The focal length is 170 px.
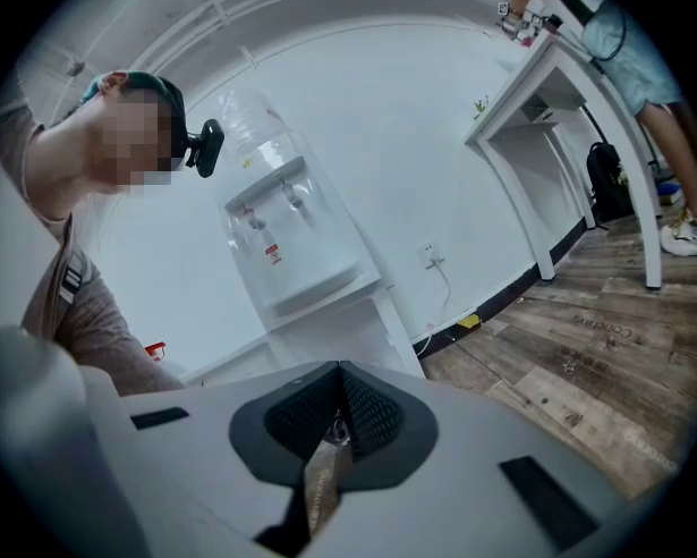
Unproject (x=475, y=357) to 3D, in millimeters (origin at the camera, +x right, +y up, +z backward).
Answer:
(432, -268, -478)

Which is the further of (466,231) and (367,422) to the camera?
(466,231)

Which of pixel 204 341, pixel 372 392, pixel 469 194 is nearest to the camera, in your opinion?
pixel 372 392

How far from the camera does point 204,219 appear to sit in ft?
2.193

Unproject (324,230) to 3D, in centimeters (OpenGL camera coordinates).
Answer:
(-5.5, 11.2, -38.5)

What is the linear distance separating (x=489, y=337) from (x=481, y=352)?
85mm

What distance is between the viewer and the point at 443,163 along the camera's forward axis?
0.606m

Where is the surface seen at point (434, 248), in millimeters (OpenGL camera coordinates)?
(333, 116, -619)

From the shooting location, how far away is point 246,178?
0.360m

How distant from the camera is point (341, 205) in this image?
1.184 feet

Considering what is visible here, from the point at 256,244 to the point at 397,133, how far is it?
751mm

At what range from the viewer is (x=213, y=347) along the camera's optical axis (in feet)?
2.233

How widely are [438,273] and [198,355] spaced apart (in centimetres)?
122.2

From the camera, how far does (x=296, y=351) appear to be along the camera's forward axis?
409 mm

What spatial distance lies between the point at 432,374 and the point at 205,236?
1.134 meters

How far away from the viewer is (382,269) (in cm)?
62.8

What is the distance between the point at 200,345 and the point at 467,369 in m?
1.180

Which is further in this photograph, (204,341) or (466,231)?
(204,341)

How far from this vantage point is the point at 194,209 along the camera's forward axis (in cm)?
67.1

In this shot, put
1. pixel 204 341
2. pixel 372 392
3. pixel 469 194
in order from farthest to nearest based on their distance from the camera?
pixel 204 341
pixel 469 194
pixel 372 392

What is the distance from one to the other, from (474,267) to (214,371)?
91.8 cm

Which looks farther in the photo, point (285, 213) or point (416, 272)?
point (416, 272)

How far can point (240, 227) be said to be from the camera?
15.52 inches
